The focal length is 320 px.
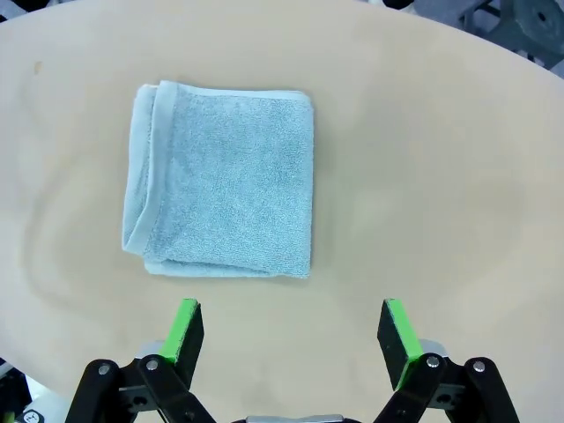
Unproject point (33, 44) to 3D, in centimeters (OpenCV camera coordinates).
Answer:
(-36.9, -25.6, 31.2)

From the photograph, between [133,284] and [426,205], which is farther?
[133,284]

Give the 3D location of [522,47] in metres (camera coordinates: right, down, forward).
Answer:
(0.789, -0.564, 0.726)

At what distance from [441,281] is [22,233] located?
1.769 feet

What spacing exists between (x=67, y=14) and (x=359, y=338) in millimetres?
561

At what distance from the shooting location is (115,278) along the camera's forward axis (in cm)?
33.6

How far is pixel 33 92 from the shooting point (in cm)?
32.0

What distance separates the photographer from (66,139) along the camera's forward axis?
32.2 cm

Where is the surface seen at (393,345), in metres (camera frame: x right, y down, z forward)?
(0.041, 0.048, 0.109)

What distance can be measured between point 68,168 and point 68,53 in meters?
0.157

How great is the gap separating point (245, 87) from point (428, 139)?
0.621 feet

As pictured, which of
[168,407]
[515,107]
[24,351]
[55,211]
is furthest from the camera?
[24,351]

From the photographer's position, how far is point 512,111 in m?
0.275

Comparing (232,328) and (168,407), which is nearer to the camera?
(168,407)

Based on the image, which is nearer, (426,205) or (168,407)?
(168,407)

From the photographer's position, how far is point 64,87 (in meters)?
0.315

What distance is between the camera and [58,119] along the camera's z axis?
320 mm

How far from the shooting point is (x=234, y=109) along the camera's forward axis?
0.978 feet

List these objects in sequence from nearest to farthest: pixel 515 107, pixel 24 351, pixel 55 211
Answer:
pixel 515 107 < pixel 55 211 < pixel 24 351

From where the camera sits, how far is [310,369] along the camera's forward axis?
1.073 ft

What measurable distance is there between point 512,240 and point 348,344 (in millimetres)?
217

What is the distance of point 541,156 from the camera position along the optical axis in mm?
276

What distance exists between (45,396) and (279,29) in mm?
814
